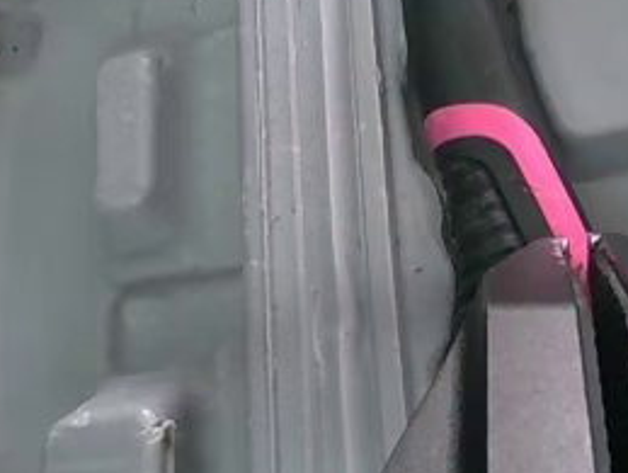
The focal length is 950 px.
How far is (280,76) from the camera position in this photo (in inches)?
5.11

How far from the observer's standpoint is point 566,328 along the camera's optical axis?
0.07 meters

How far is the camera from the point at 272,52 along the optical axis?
131 millimetres

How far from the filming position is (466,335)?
73 mm

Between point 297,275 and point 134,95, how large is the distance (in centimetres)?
4.4

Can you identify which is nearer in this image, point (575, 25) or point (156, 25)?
point (575, 25)

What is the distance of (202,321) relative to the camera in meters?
0.13

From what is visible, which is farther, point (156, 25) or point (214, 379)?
point (156, 25)

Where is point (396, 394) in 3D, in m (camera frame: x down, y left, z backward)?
(0.019, -0.010, -0.115)

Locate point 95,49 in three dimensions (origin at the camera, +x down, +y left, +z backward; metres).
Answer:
(-0.030, 0.034, -0.158)

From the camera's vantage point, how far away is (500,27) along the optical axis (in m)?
0.12

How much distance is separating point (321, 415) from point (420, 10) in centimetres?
5.3

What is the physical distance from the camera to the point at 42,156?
0.507ft

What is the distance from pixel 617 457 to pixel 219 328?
7.1cm

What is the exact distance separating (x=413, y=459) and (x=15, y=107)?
0.11 metres

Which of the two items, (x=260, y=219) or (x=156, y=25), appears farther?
(x=156, y=25)

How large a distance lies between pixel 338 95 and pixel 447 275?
0.03 meters

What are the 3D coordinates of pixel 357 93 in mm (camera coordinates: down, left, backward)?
(-19, -6, -127)

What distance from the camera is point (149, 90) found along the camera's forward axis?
0.15 meters

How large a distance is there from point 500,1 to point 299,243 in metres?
0.04

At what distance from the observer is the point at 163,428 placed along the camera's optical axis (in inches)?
4.88
